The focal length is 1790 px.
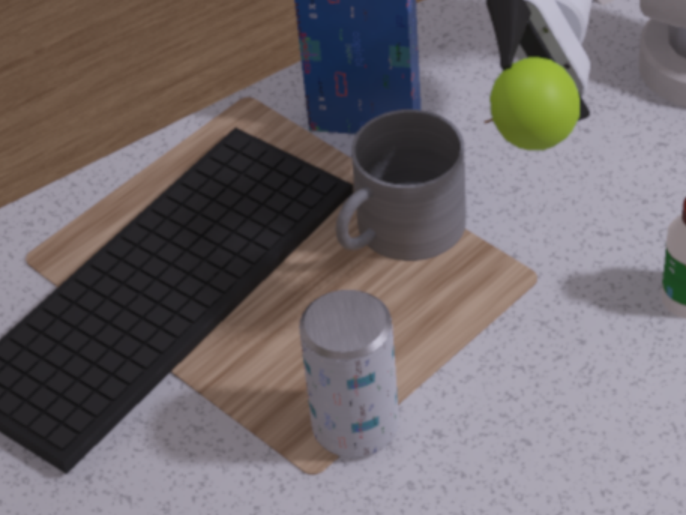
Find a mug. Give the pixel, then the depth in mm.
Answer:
(406,209), 1420 mm

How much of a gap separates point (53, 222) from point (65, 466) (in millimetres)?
272

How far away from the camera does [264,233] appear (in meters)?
1.473

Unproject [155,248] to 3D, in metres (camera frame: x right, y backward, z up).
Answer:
(-0.154, -1.470, 0.007)

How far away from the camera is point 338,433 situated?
4.290ft

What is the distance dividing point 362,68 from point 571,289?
262mm

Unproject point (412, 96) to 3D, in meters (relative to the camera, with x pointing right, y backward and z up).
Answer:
(0.059, -1.529, 0.137)

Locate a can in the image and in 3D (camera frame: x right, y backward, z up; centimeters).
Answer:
[350,373], at (0.5, -125.4, -8.1)

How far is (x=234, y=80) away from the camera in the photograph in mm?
2971

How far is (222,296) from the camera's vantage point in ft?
4.700

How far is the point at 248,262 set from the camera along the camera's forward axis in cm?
145.7

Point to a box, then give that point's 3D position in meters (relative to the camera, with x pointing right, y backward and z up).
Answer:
(356, 41), at (0.011, -1.495, 0.180)

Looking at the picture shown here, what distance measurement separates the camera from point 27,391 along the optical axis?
137.5 centimetres

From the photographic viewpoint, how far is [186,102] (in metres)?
2.941

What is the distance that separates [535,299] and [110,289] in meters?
0.342

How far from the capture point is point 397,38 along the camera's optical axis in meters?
1.484

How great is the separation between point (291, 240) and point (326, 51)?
0.547ft
